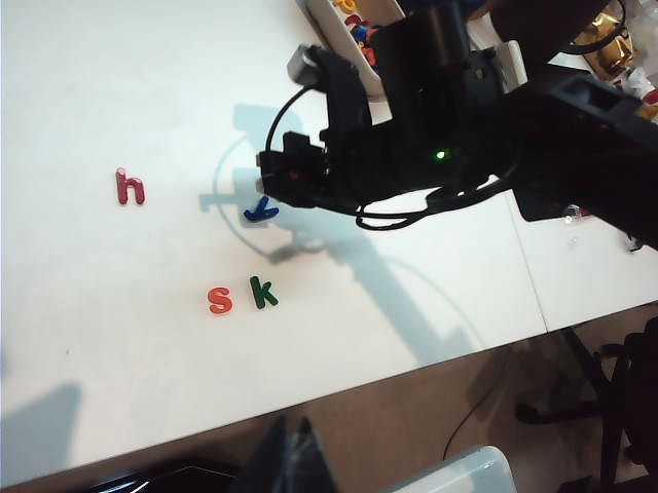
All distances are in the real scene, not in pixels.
The estimated distance from point <642, 380> to point <115, 336> is 164 centimetres.
Between point <376, 249> and point <642, 380>, the one more in the foreground is point <376, 249>.
Seen from the camera, point <355, 326> lies at a depth of 49 centimetres.
In the real scene, point <422, 152> and point <609, 240> are separated by 63 centimetres, point to point.
When point <422, 152> and point <445, 324> are compared by camera distance, the farther is point <445, 324>.
The actual distance between point <445, 324> and point <376, 249> is close to 12 centimetres.
Measured from the camera, point <115, 336> is 38 centimetres away.
Point <609, 240> is at a depth of 79 centimetres.
